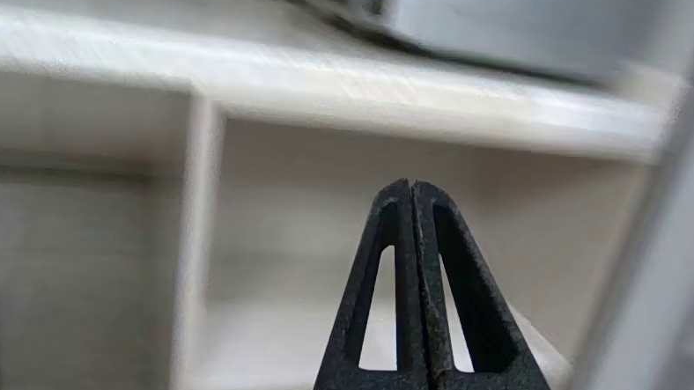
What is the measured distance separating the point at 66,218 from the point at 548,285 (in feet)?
5.374

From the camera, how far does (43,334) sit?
1383mm

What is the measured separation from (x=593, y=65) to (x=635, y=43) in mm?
73

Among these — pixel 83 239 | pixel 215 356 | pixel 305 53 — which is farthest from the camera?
pixel 83 239

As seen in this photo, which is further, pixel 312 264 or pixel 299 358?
pixel 312 264

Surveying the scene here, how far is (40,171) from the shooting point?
2.255m

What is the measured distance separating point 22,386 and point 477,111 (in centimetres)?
114.5

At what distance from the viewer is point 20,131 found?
2.184 m

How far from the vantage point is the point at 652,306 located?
0.747 m

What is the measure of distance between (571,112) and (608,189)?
0.680ft

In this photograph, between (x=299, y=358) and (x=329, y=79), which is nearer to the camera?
(x=329, y=79)

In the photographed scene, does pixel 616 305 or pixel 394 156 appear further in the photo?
pixel 394 156

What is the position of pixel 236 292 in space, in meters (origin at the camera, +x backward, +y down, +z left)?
(-0.853, 0.147, 0.165)

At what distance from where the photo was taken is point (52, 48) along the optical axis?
46.8 centimetres

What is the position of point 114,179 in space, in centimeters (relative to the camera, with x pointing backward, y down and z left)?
(-228.9, -6.1, 91.8)

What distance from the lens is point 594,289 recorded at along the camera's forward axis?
2.650 ft

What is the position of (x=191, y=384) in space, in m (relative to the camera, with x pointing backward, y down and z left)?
(-0.648, 0.217, 0.178)

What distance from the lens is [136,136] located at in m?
2.310

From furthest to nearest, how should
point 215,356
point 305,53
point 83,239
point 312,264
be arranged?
1. point 83,239
2. point 312,264
3. point 215,356
4. point 305,53

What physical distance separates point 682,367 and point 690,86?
0.353 metres

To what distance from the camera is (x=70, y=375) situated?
4.169 ft

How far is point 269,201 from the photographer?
0.966 m

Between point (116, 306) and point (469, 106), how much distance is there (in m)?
1.255
